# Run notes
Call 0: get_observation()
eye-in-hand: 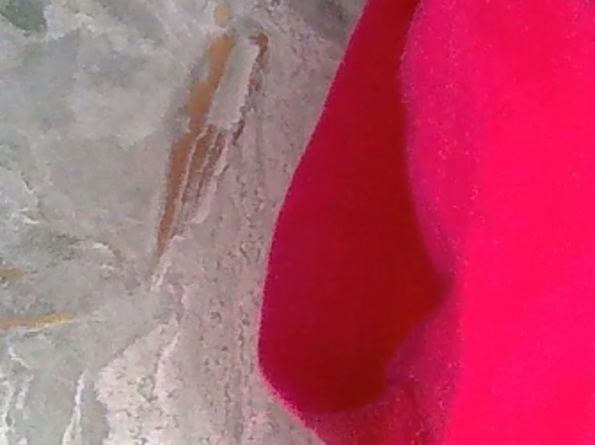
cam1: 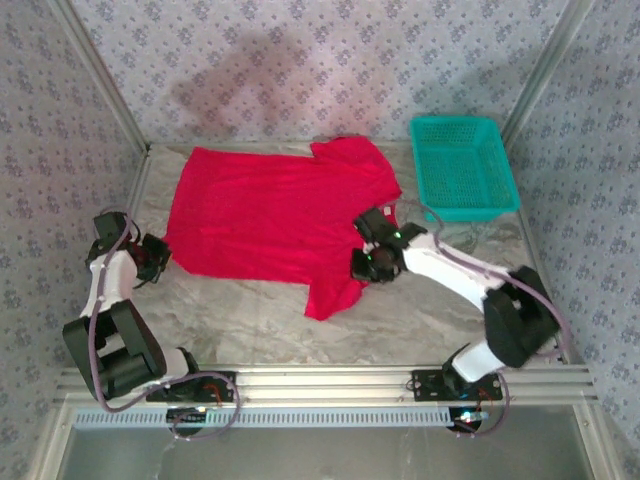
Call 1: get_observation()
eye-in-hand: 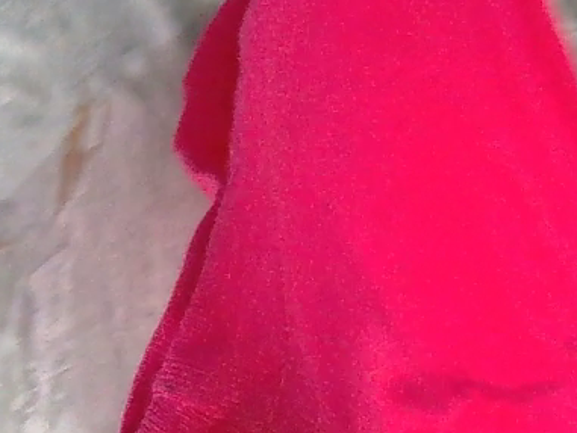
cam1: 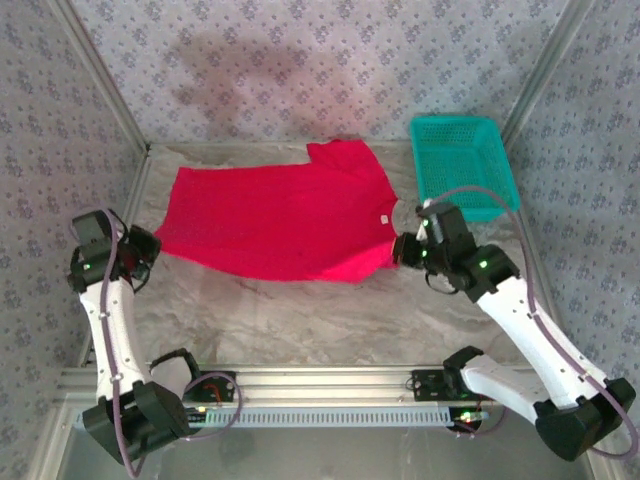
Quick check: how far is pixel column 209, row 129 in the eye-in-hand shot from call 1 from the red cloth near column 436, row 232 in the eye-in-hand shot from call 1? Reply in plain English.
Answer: Best guess: 0.159 meters.
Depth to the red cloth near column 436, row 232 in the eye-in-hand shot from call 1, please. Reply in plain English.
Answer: Estimated at 0.361 meters.
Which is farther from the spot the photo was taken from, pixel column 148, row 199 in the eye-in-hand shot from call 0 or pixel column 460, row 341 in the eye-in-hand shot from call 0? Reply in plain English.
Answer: Pixel column 460, row 341 in the eye-in-hand shot from call 0 is the more distant one.
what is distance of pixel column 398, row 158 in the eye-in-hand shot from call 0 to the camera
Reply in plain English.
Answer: Pixel column 398, row 158 in the eye-in-hand shot from call 0 sits about 0.157 meters away.
